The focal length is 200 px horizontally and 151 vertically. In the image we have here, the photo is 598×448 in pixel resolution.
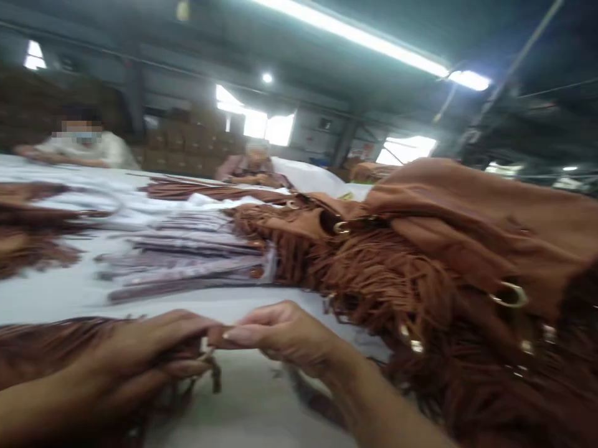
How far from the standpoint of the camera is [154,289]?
0.340 m

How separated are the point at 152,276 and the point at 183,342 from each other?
0.808 feet

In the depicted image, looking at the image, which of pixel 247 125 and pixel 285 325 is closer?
pixel 285 325

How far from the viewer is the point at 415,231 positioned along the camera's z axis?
0.323 metres

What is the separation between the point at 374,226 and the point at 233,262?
30.5 centimetres

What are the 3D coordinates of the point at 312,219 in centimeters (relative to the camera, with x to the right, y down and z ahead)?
(3.3, -1.5, 49.0)

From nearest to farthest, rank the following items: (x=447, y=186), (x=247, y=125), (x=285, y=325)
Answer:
(x=285, y=325)
(x=447, y=186)
(x=247, y=125)

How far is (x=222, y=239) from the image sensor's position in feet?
1.454

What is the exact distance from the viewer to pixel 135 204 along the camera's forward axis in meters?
0.677

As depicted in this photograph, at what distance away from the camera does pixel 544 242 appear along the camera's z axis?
272 mm

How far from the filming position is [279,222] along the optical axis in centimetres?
42.7

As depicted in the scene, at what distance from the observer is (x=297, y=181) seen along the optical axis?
0.943 m

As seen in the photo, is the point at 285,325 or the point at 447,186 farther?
the point at 447,186

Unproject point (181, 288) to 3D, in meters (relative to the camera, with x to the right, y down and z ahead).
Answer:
(-0.219, 0.159, 0.360)

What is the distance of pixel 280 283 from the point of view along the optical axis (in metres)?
0.421

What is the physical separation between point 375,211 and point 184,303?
39.2cm

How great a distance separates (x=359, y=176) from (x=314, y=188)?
2.297ft

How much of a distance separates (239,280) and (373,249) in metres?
0.268

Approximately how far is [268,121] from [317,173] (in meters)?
8.950

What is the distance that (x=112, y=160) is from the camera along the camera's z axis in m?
1.262

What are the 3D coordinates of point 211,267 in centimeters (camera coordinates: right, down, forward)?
(-17.3, 11.4, 38.7)

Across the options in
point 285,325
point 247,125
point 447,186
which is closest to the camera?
point 285,325
